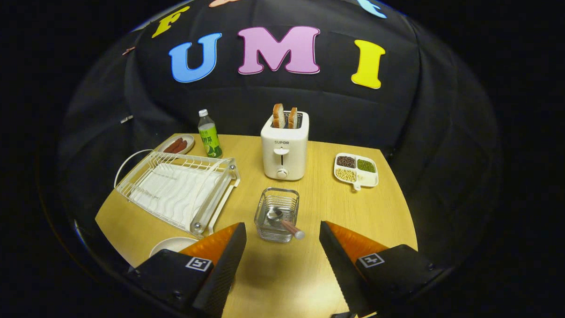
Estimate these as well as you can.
Question: How far back from the white dish rack at (x=178, y=190) is the surface at (x=219, y=102) along the optical axis?
Answer: 26.0 cm

Question: Depth of the surface at (x=291, y=182) from the viewer?
Answer: 42.8 cm

Question: Please give distance of the surface at (x=395, y=204) from the plate at (x=169, y=244).
Answer: 60.5 cm

Question: Could you work out the distance between the surface at (x=163, y=232) and the surface at (x=224, y=162)?
Answer: 29.0 cm

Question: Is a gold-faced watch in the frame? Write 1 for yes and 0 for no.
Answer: 0

Question: is there a toaster here
Write 1 for yes and 0 for no.
Answer: 1

